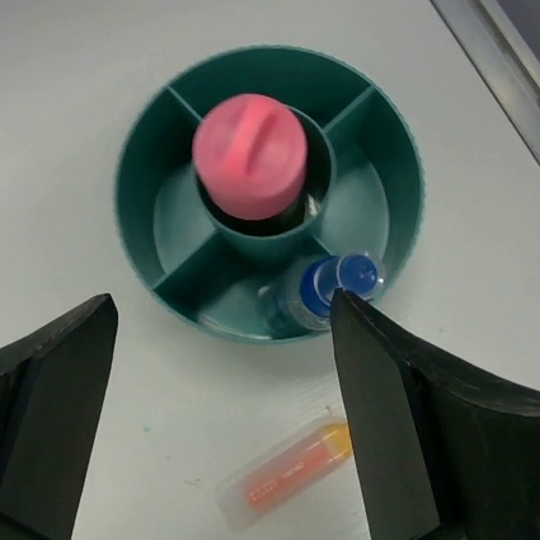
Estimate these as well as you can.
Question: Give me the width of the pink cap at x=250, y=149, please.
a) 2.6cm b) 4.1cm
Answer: b)

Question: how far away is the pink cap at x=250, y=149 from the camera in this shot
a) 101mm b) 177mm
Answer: b)

